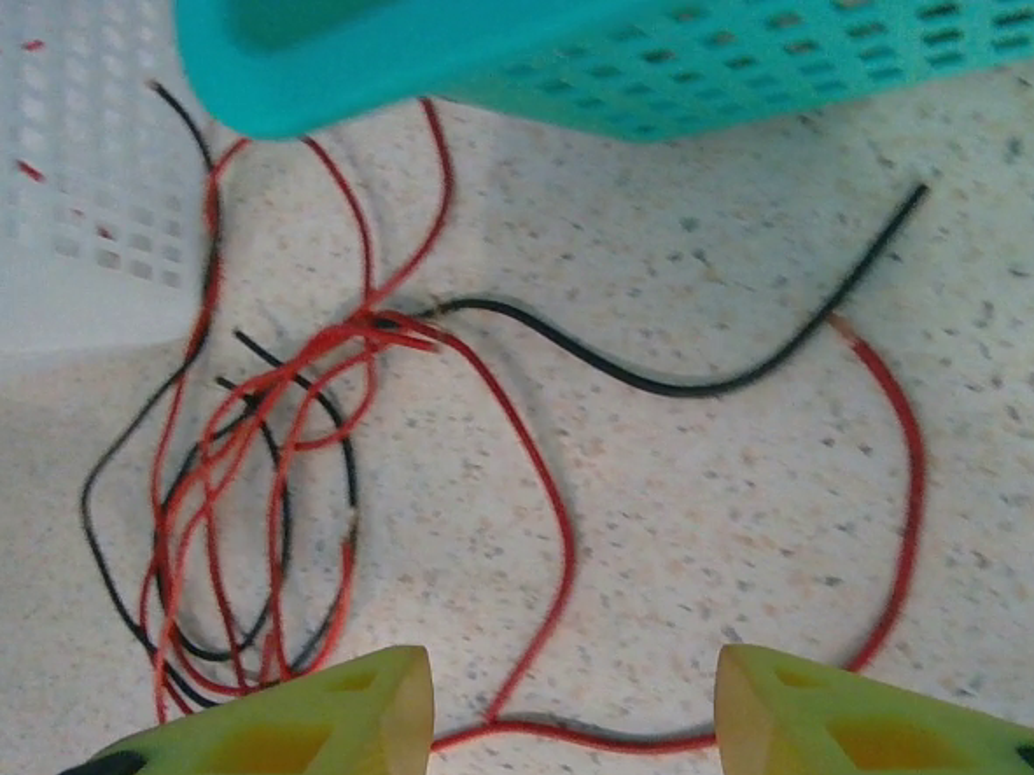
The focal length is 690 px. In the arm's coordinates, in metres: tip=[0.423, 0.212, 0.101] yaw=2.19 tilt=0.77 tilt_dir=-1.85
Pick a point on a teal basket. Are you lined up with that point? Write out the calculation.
Teal basket: pixel (642, 70)
Going straight down, the gripper lands at: (755, 601)
Offset right in the picture: about 0.002 m
Offset up in the picture: about 0.101 m
Picture right, in the arm's axes = (cos(yaw), sin(yaw)) = (cos(2.19), sin(2.19)) = (-0.580, 0.814)
Picture up, in the arm's axes = (-sin(yaw), cos(yaw)) = (-0.814, -0.580)
Move = offset right * picture right + offset up * picture up = 0.002 * (-0.580, 0.814) + 0.101 * (-0.814, -0.580) = (-0.083, -0.057) m
New position = tip + move = (0.423, 0.212) + (-0.083, -0.057) = (0.340, 0.155) m
Distance to move = sqrt((-0.083)^2 + (-0.057)^2) = 0.101 m
Lined up (within 0.02 m)? 0.101 >= 0.02, so no
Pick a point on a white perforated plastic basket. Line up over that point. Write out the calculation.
White perforated plastic basket: pixel (102, 252)
Going straight down, the gripper lands at: (755, 601)
Offset right in the picture: about -0.208 m
Offset up in the picture: about 0.114 m
Picture right, in the arm's axes = (cos(yaw), sin(yaw)) = (cos(2.19), sin(2.19)) = (-0.580, 0.814)
Picture up, in the arm's axes = (-sin(yaw), cos(yaw)) = (-0.814, -0.580)
Move = offset right * picture right + offset up * picture up = -0.208 * (-0.580, 0.814) + 0.114 * (-0.814, -0.580) = (0.028, -0.235) m
New position = tip + move = (0.423, 0.212) + (0.028, -0.235) = (0.451, -0.023) m
Distance to move = sqrt(0.028^2 + (-0.235)^2) = 0.237 m
Lined up already (within 0.02 m)? 0.237 >= 0.02, so no
